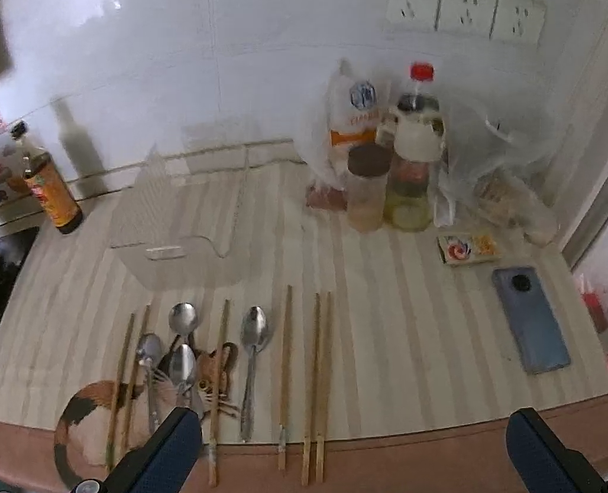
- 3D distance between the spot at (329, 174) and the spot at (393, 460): 0.392 metres
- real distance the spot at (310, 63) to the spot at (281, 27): 0.077 metres
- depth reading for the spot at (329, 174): 0.530 metres
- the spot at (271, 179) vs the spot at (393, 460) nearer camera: the spot at (393, 460)
